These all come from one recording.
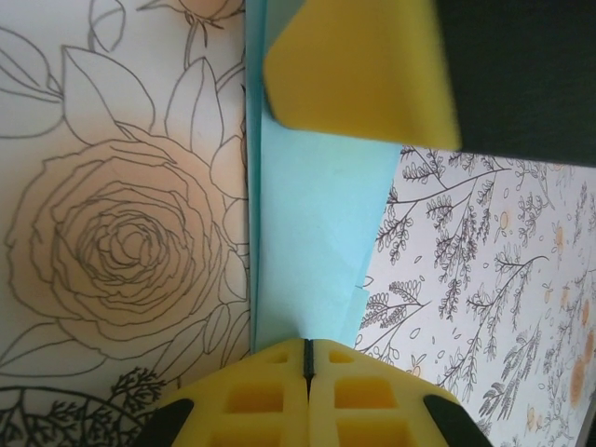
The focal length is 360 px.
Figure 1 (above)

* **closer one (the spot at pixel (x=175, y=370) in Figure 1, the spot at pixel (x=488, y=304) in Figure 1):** the spot at pixel (x=175, y=370) in Figure 1
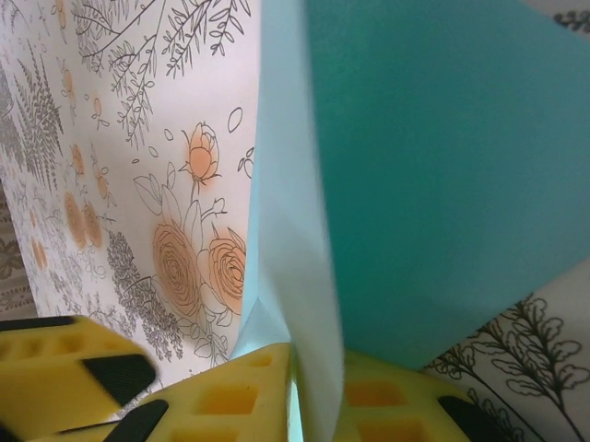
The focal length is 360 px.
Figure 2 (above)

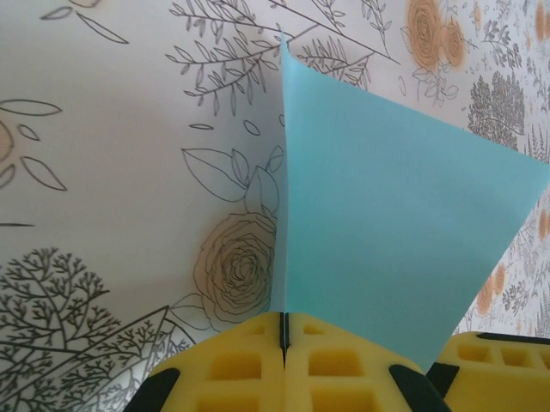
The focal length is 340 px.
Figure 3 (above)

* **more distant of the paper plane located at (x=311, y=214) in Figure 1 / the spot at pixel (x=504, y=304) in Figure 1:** the spot at pixel (x=504, y=304) in Figure 1
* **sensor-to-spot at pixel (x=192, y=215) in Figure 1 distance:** 76 mm
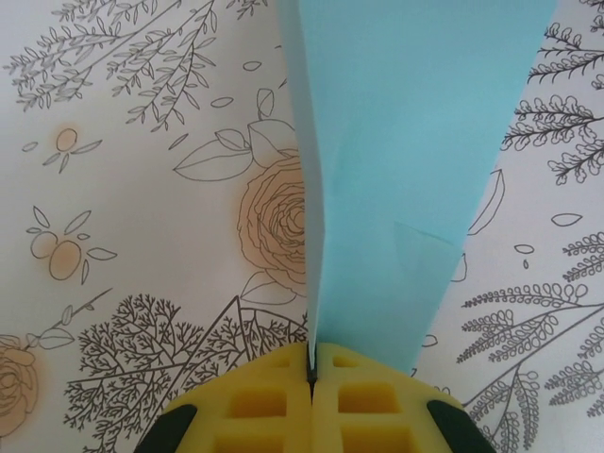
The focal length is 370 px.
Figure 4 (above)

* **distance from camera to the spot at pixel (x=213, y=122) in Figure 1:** 78 mm
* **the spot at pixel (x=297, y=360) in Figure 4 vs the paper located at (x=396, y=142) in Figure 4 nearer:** the spot at pixel (x=297, y=360) in Figure 4
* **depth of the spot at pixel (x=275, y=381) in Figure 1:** 70 mm
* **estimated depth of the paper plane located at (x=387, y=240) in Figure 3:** 107 mm
